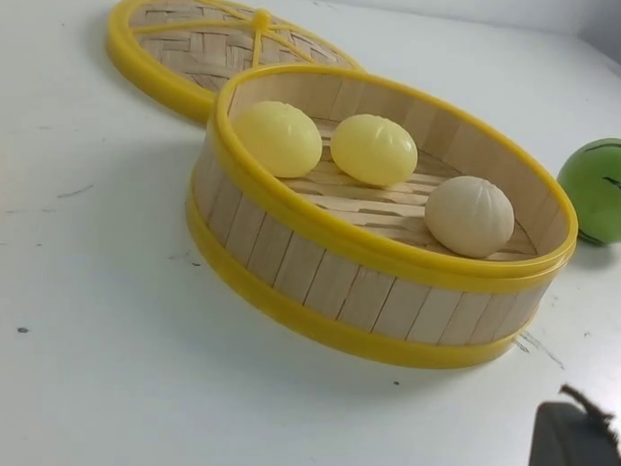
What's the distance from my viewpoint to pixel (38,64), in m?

0.569 metres

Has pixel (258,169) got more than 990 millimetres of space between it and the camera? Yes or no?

No

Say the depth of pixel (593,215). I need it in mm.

577 millimetres

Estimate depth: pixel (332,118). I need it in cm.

55.1 centimetres

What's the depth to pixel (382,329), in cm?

40.8 centimetres

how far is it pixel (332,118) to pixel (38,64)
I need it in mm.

208 millimetres

